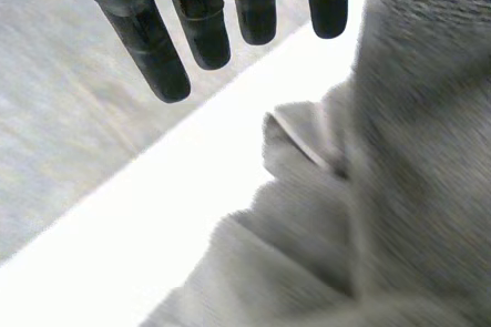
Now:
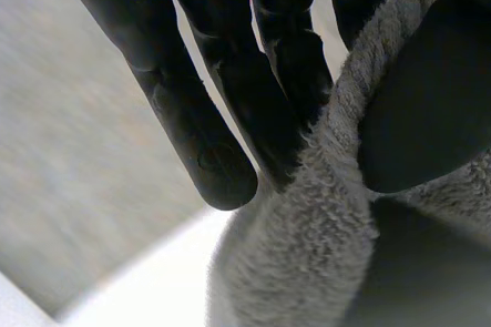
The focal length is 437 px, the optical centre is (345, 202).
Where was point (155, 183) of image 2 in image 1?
out of view
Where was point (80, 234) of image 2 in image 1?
out of view
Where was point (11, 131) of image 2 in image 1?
out of view
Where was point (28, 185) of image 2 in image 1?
out of view
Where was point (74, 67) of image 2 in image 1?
out of view
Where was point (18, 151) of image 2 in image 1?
out of view
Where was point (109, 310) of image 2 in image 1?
out of view
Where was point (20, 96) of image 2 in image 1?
out of view
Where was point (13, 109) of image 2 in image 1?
out of view
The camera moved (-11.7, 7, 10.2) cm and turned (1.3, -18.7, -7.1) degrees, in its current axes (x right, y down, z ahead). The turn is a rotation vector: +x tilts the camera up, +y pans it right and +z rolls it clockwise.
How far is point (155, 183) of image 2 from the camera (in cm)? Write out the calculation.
In image 1: out of view, so can't triangulate
Depth ≈ 63.8 cm
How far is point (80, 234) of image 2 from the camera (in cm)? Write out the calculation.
In image 1: out of view, so can't triangulate
Depth ≈ 62.2 cm
